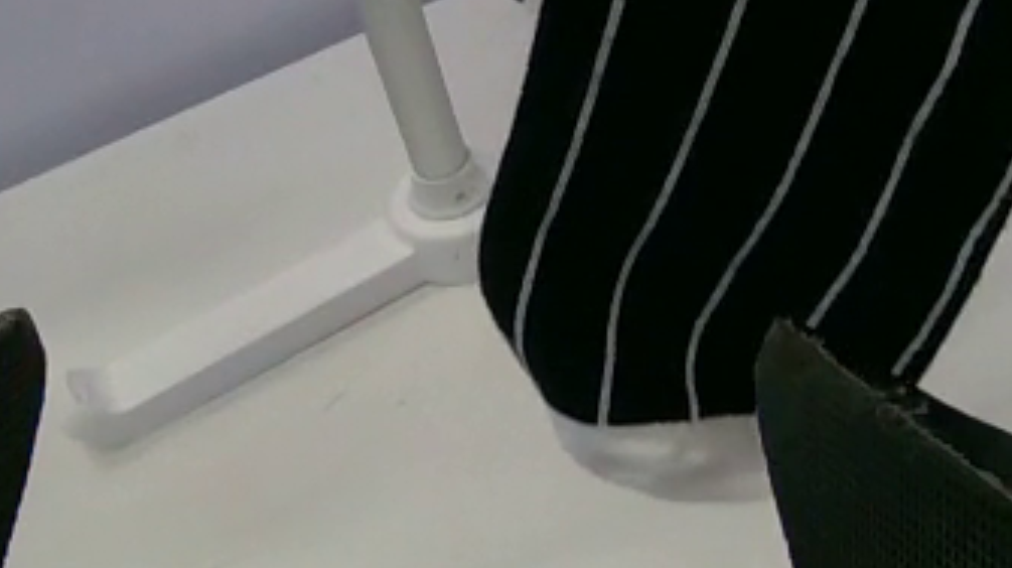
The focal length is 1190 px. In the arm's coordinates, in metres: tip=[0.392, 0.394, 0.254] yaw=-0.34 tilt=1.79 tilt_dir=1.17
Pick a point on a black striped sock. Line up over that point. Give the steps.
Black striped sock: at (808, 67)
Going straight down, the gripper lands: below the picture
Offset right in the picture ≈ 0.059 m
Offset up in the picture ≈ 0.030 m
Picture right, in the arm's axes = (cos(yaw), sin(yaw)) = (cos(-0.34), sin(-0.34)) = (0.943, -0.333)
Picture up, in the arm's axes = (-sin(yaw), cos(yaw)) = (0.333, 0.943)
Move = offset right × picture right + offset up × picture up = 0.059 × (0.943, -0.333) + 0.030 × (0.333, 0.943) = (0.066, 0.009) m
New position = tip + move = (0.392, 0.394) + (0.066, 0.009) = (0.458, 0.403) m
Length of the move = √(0.066² + 0.009²) = 0.067 m
Lined up before the move (within 0.02 m)? 0.067 ≥ 0.02, so no
